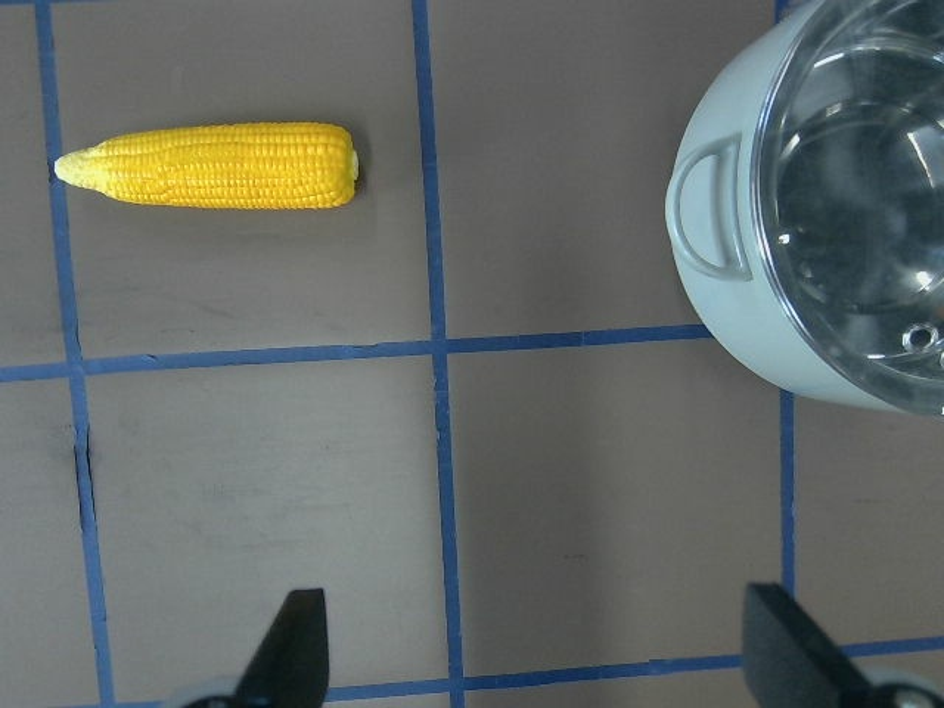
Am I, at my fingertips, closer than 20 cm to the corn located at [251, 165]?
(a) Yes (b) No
b
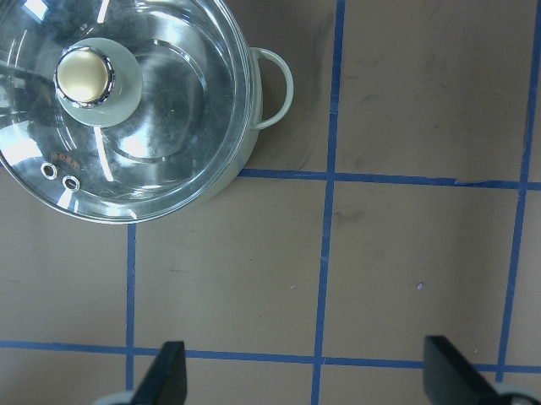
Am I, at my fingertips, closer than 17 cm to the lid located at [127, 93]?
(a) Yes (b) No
b
